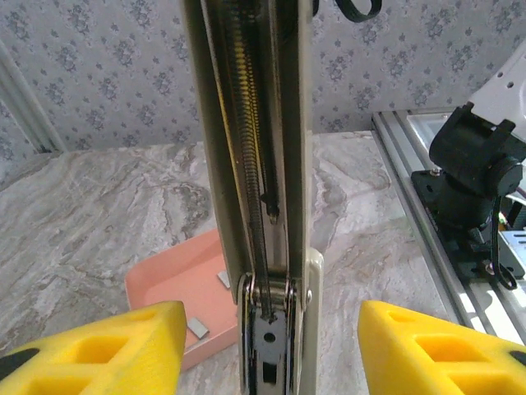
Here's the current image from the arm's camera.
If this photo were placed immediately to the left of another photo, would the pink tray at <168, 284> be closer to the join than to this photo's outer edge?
no
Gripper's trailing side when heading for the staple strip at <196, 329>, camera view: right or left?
right
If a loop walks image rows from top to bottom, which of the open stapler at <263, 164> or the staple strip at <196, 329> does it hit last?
the staple strip
